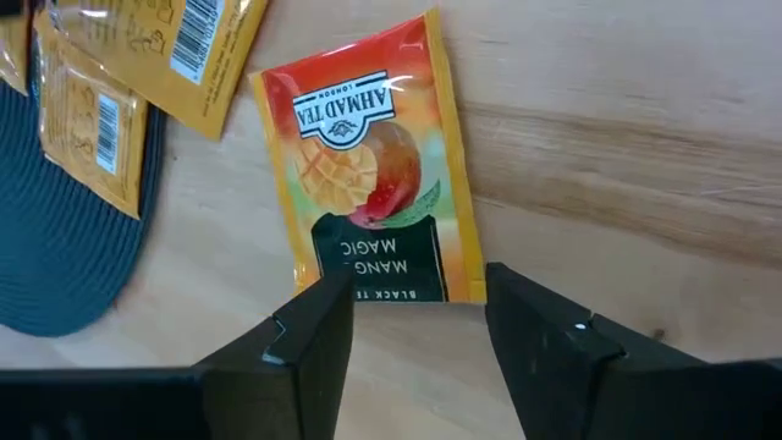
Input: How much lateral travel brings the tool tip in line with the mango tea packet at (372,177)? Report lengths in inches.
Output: 0.6 inches left
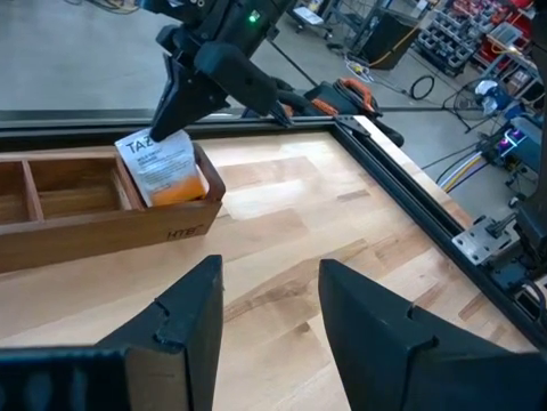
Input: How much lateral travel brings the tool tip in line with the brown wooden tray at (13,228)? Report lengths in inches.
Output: 6.7 inches left
